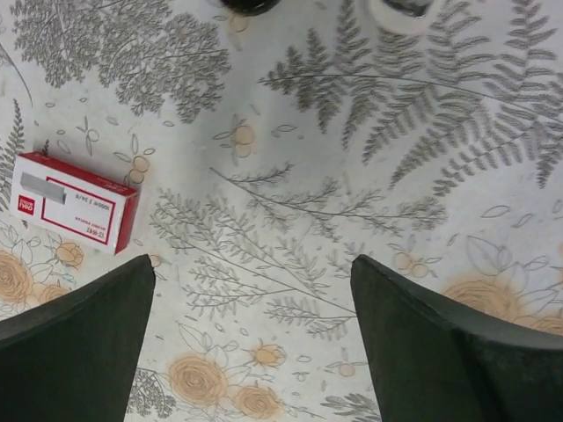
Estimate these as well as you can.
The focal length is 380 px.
Along the camera's viewing axis, the spot at 379,198 is 7.7 inches out.
Between the spot at 354,237 and the spot at 379,198, the distance is 1.0 inches.
The camera is separated from the spot at 521,119 by 7.0 inches.
Of the spot at 255,168 and the spot at 357,287, nearest the camera position is the spot at 357,287.
Relative to the camera, the spot at 354,237 sits at a depth of 8.0 inches.
The spot at 402,99 sits 7.1 inches from the camera.
Straight-line distance, the spot at 402,99 to the spot at 357,287: 3.7 inches.
